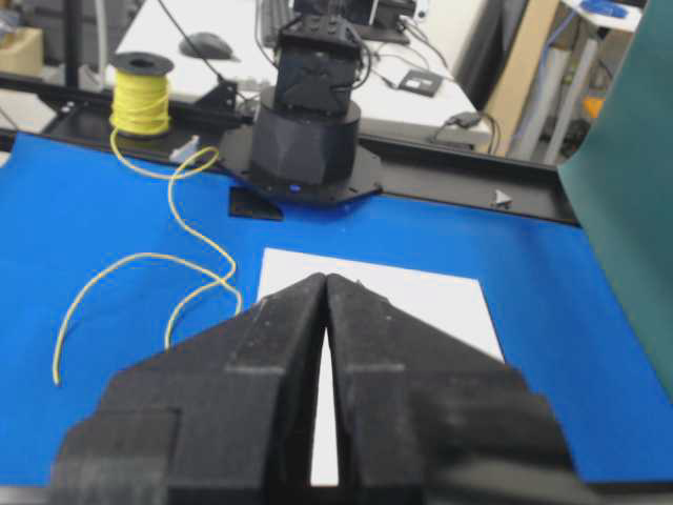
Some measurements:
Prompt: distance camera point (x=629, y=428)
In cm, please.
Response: 48.1 cm

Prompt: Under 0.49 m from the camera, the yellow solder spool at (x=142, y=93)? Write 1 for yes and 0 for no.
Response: 0

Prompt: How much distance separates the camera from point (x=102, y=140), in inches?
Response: 28.3 in

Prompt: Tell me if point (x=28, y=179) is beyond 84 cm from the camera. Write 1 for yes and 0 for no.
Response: 0

